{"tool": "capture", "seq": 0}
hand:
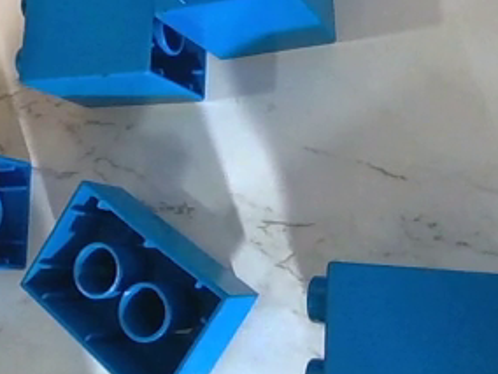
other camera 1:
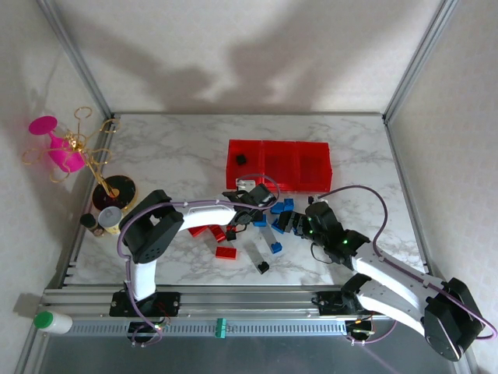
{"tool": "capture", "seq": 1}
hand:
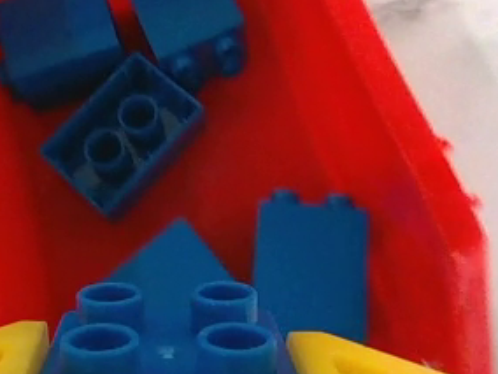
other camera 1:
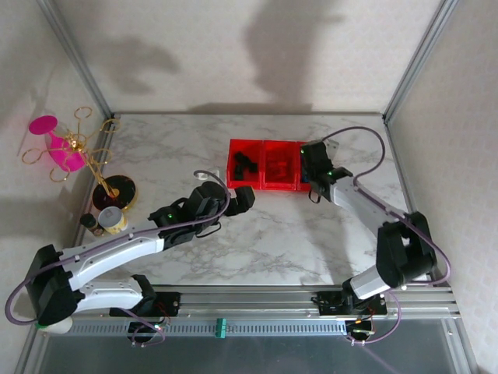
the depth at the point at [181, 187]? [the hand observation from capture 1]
24.1 cm

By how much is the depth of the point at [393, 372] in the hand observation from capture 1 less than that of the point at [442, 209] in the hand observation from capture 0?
7.8 cm

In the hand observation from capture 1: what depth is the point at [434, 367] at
18.7 cm

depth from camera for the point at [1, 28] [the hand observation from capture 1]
22.0 cm

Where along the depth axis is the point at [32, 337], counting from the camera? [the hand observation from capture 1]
8.6 cm

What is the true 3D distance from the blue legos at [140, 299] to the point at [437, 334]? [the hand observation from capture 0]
6.9 cm

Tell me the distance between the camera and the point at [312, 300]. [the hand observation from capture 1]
20.0 cm

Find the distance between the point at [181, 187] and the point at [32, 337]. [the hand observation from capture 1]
15.5 cm

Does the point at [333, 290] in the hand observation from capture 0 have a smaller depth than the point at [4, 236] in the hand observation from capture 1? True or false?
True

